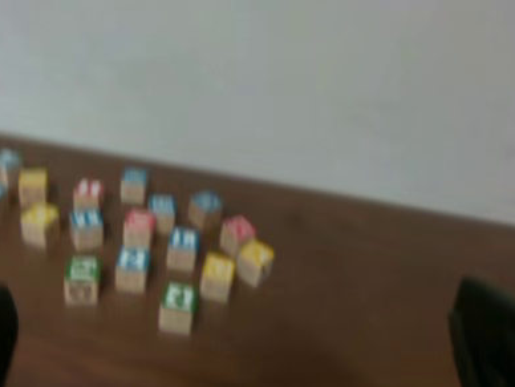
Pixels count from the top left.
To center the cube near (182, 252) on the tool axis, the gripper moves 5 cm to the left and 21 cm down.
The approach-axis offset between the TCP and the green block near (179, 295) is 24 cm.
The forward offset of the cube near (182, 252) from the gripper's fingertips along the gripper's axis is 31 cm.
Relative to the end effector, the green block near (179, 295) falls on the left.
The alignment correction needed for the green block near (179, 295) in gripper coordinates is 5 cm to the left and 21 cm down.
